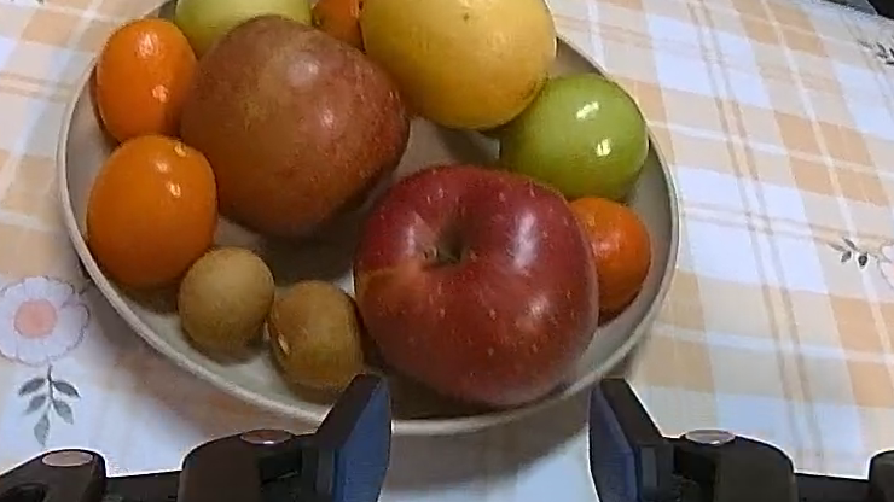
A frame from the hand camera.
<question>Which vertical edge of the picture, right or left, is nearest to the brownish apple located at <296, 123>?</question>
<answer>left</answer>
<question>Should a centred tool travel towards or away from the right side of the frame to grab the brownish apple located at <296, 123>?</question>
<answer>away from</answer>
